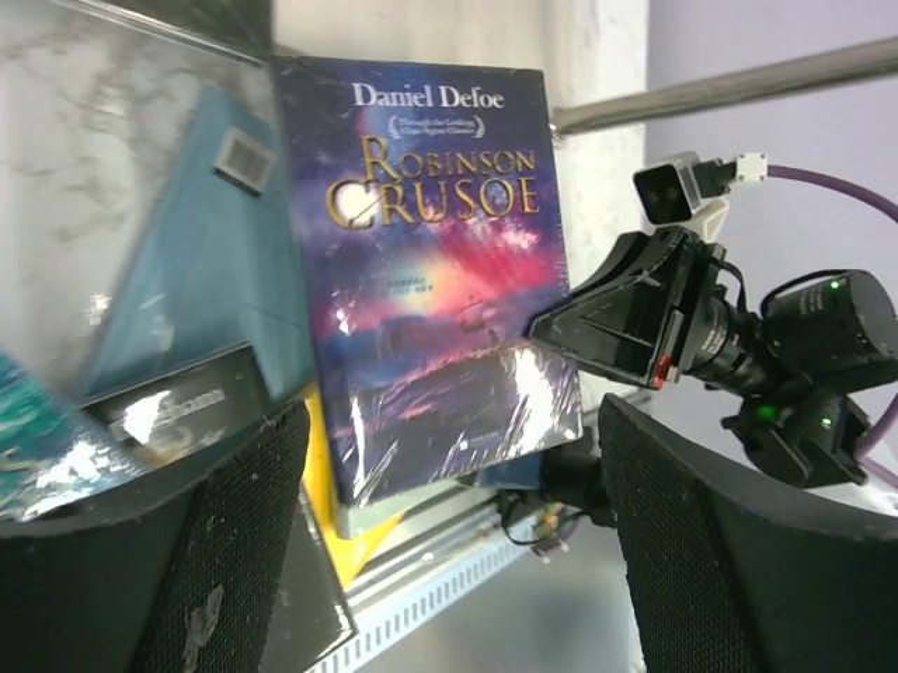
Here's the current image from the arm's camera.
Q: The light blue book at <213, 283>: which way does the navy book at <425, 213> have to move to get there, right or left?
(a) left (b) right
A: a
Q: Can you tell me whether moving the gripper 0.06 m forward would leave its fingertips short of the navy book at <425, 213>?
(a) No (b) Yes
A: b
